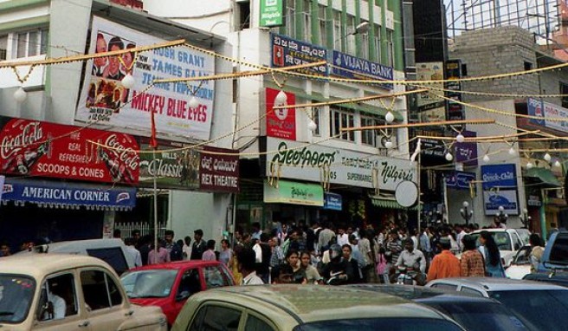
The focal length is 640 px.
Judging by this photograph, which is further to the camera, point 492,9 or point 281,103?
point 492,9

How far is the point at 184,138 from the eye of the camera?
22.3 meters

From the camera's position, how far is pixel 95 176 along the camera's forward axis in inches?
731

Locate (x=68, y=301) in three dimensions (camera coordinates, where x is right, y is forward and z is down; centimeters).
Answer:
(-214, 640, 135)

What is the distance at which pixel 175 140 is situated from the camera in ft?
71.7

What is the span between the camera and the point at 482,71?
45.2 metres

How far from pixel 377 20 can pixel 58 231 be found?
804 inches

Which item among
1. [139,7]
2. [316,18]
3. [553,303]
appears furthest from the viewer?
[316,18]

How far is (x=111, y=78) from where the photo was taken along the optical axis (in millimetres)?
19703

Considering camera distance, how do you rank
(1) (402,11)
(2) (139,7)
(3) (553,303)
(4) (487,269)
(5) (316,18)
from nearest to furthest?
(3) (553,303) → (4) (487,269) → (2) (139,7) → (5) (316,18) → (1) (402,11)

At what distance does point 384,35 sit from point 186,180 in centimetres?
1607

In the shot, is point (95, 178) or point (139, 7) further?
point (139, 7)

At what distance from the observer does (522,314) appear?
656 cm

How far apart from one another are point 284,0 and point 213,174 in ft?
26.5

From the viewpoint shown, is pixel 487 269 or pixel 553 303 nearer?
pixel 553 303

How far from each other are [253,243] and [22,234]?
7997 mm

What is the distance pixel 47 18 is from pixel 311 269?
44.3ft

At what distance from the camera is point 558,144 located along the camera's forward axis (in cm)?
4703

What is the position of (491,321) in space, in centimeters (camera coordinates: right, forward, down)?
(182, 564, 137)

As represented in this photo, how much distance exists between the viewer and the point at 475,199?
40.4m

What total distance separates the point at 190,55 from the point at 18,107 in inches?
249

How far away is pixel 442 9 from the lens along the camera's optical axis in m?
41.0

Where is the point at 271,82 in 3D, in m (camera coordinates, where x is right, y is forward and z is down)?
(-0.51, 26.14, -3.36)
